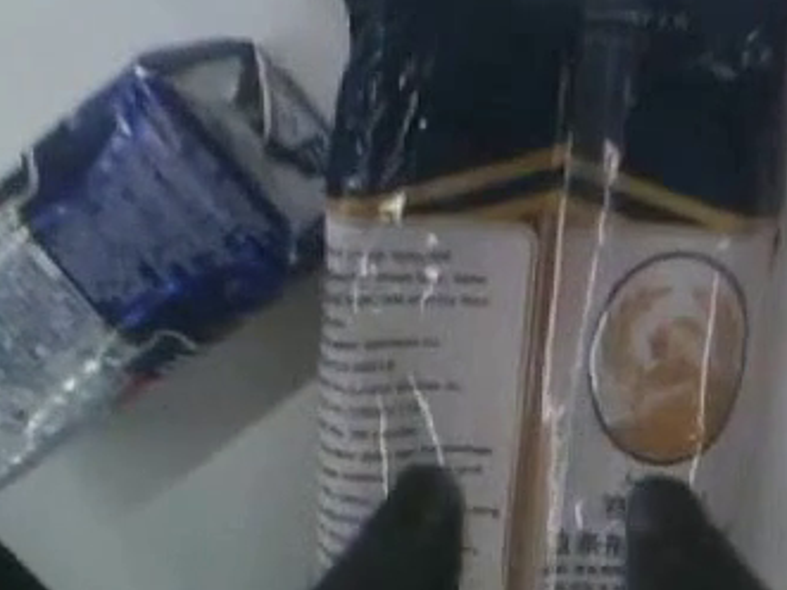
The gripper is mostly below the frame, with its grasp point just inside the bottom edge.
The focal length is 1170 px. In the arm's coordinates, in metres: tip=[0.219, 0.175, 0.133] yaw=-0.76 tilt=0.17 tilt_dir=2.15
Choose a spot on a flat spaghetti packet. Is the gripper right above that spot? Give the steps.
Flat spaghetti packet: pixel (552, 303)
Going straight down, the gripper lands at: (623, 270)
Gap right in the image ≈ -0.013 m
Gap up in the image ≈ -0.007 m
Image right, in the arm's axes = (cos(yaw), sin(yaw)) = (cos(-0.76), sin(-0.76)) = (0.725, -0.689)
Image up, in the arm's axes = (-sin(yaw), cos(yaw)) = (0.689, 0.725)
Move = gap right × image right + gap up × image up = -0.013 × (0.725, -0.689) + (-0.007) × (0.689, 0.725) = (-0.014, 0.004) m
Goal = tip + move = (0.219, 0.175) + (-0.014, 0.004) = (0.205, 0.179) m
Length of the move = √((-0.014)² + 0.004²) = 0.015 m
Lined up (within 0.02 m)? 0.015 < 0.02, so yes
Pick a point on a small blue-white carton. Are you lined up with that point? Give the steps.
Small blue-white carton: pixel (86, 267)
Going straight down, the gripper lands at: (623, 270)
Gap right in the image ≈ -0.089 m
Gap up in the image ≈ 0.001 m
Image right, in the arm's axes = (cos(yaw), sin(yaw)) = (cos(-0.76), sin(-0.76)) = (0.725, -0.689)
Image up, in the arm's axes = (-sin(yaw), cos(yaw)) = (0.689, 0.725)
Move = gap right × image right + gap up × image up = -0.089 × (0.725, -0.689) + 0.001 × (0.689, 0.725) = (-0.064, 0.062) m
Goal = tip + move = (0.219, 0.175) + (-0.064, 0.062) = (0.155, 0.237) m
Length of the move = √((-0.064)² + 0.062²) = 0.089 m
Lined up (within 0.02 m)? 0.089 ≥ 0.02, so no
